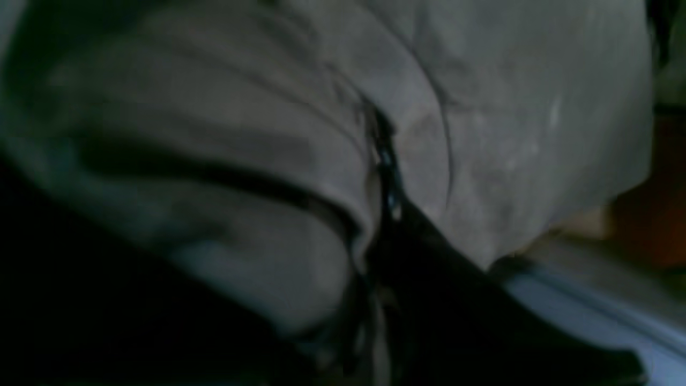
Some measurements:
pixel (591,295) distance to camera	0.24 metres
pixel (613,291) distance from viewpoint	0.24 metres
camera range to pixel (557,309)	0.24 metres
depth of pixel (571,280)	0.25 metres
